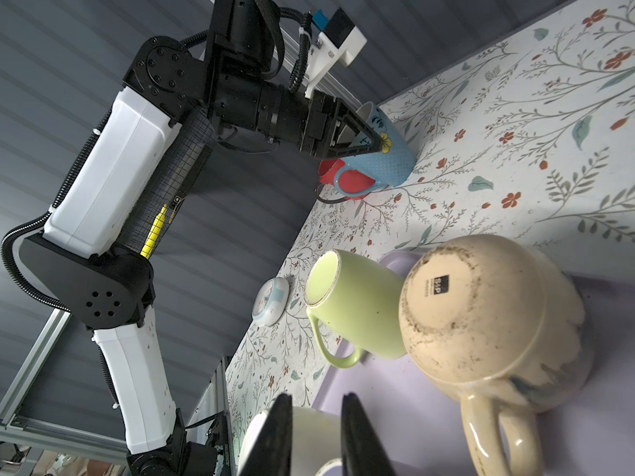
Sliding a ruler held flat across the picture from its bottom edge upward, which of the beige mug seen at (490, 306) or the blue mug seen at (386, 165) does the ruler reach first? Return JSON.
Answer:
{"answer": "the beige mug"}
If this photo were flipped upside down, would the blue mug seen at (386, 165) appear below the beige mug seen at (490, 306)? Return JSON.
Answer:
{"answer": "yes"}
